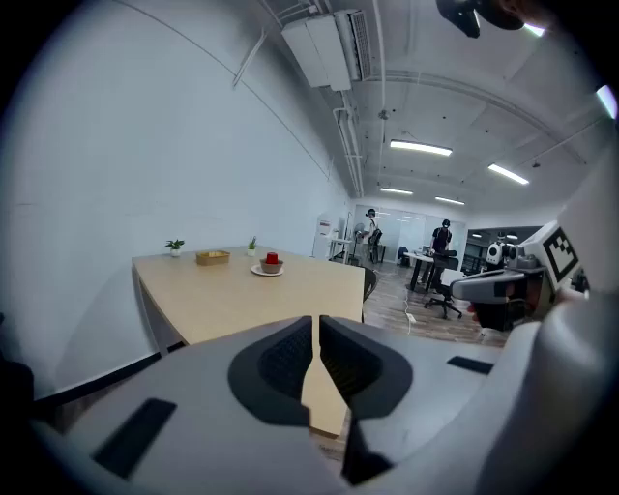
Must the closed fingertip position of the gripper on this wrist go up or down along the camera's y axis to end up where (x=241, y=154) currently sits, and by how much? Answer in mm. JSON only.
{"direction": "up", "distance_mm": 815}

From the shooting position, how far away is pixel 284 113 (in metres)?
1.356

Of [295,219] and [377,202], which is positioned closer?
[295,219]

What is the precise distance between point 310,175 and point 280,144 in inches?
36.72

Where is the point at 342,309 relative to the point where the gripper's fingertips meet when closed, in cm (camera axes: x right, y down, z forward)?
(8.9, 15.0, 32.9)

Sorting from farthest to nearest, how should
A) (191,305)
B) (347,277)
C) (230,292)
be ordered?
(347,277), (230,292), (191,305)

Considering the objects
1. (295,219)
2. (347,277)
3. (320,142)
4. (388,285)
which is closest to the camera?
(347,277)

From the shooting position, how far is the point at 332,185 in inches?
137.46

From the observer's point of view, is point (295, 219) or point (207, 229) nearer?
point (207, 229)

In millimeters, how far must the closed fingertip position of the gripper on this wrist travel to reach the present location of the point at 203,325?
311

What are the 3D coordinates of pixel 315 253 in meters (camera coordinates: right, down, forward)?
(0.075, 0.161, 3.090)

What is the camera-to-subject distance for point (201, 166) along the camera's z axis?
0.756 meters

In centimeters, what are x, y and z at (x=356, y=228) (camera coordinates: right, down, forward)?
(158.5, -63.3, 510.6)

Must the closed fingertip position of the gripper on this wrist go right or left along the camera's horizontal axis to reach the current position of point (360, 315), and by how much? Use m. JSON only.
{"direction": "right", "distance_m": 0.140}

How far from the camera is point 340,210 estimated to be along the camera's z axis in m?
4.795

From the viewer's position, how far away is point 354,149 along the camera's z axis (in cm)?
274.1

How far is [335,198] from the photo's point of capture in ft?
12.985

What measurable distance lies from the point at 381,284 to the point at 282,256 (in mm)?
2830

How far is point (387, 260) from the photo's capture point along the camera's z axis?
197.86 inches

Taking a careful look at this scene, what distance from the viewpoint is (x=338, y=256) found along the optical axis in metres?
5.038

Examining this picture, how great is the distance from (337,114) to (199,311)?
285.5cm

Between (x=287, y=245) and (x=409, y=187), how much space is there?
550.6cm

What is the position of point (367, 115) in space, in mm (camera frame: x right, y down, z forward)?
(1220, -2922, 2498)

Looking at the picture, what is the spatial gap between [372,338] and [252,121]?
5.255ft

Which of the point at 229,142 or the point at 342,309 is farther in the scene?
the point at 229,142

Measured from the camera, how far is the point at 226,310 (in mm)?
330

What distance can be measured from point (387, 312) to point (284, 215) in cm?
199.9
